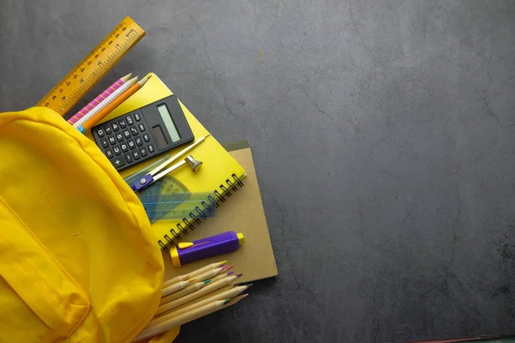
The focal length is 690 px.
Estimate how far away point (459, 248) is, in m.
1.01
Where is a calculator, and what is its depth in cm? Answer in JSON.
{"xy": [143, 133], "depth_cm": 94.1}
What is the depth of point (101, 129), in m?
0.94
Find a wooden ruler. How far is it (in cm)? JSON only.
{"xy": [93, 67], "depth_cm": 96.5}
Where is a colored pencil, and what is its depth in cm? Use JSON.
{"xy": [201, 303], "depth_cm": 85.2}
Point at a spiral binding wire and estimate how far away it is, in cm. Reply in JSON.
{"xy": [201, 213], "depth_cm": 92.6}
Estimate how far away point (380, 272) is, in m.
1.00
